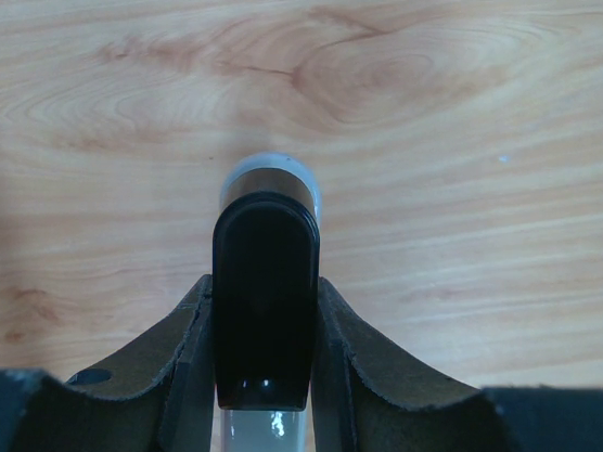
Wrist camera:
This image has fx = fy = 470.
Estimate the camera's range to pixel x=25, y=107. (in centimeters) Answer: around 20.5 cm
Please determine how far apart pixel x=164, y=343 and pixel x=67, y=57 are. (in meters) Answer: around 0.172 m
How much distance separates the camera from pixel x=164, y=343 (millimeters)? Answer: around 89 mm
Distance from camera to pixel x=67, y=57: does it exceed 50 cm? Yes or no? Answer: no
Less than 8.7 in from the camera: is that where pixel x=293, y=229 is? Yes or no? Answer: yes
